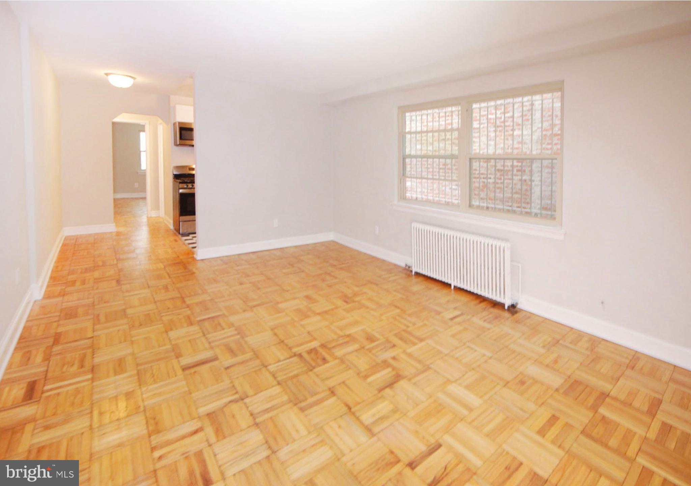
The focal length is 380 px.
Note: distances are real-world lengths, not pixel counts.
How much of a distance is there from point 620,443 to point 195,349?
2543 mm

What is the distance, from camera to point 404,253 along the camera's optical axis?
4.84m

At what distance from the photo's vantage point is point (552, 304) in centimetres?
326

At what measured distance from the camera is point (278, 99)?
17.8 feet

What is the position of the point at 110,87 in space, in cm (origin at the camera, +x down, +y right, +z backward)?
(-252, -381, -619)

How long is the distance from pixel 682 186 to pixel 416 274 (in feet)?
8.29

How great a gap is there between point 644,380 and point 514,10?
251 centimetres

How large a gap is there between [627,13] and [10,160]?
171 inches

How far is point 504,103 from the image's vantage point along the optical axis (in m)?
3.58

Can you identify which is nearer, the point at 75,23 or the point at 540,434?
the point at 540,434

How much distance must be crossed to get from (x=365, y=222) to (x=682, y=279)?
360 cm

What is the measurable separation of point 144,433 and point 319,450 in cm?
85

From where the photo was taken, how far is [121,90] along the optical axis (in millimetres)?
6340

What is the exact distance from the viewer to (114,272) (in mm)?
4488

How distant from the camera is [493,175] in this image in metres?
3.76

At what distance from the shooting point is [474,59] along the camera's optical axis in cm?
343

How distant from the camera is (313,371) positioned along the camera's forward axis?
2438 mm

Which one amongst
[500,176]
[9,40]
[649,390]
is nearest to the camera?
[649,390]

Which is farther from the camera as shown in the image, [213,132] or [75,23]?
[213,132]

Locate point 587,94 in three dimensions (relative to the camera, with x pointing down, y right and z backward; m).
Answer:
(-1.13, 1.84, -2.91)

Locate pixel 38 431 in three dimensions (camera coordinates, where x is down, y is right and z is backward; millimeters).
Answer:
(907, -1478, -1840)

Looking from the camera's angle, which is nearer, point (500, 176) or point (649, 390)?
point (649, 390)

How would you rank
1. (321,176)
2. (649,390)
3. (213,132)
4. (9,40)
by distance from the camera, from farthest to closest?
(321,176) > (213,132) > (9,40) > (649,390)
